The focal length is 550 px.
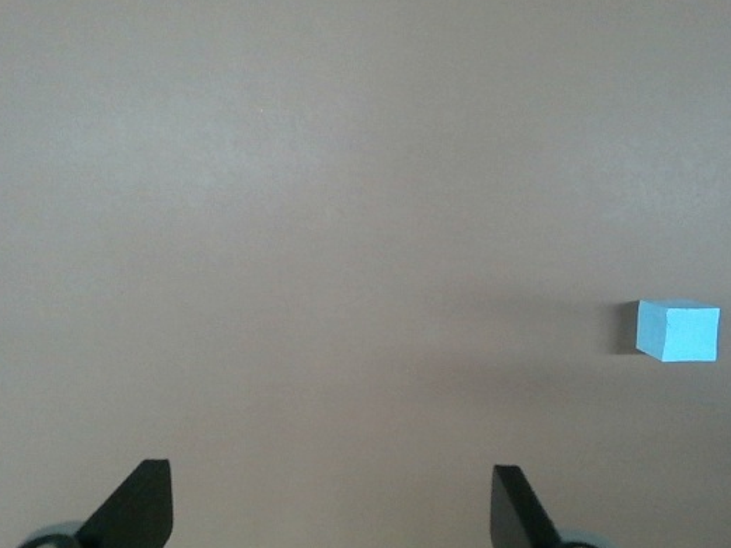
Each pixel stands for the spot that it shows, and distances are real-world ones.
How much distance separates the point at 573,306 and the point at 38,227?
0.646 metres

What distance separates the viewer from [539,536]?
0.371ft

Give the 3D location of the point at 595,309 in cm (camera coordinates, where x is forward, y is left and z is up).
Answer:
(64.9, -27.6, -4.2)

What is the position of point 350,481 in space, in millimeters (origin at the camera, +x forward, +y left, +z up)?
(674, 19, -261)

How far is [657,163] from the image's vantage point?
0.631m

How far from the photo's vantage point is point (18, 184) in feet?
2.106

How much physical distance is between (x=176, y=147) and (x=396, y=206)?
0.265m

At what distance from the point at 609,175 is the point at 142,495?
627 millimetres

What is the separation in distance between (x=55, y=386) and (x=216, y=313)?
0.225 m

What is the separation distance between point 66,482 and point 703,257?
0.834m

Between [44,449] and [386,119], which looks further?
[44,449]

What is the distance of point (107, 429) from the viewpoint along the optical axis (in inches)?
26.44

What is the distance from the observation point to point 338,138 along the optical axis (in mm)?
632

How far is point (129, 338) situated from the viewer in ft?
2.164

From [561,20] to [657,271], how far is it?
1.019 feet

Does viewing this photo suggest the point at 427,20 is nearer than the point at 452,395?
Yes

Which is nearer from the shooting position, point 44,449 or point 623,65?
point 623,65

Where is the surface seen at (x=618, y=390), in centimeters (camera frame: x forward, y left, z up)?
(65.8, -30.9, -14.3)

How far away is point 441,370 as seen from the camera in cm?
65.9

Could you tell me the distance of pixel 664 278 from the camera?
0.644m

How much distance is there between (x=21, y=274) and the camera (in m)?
0.653
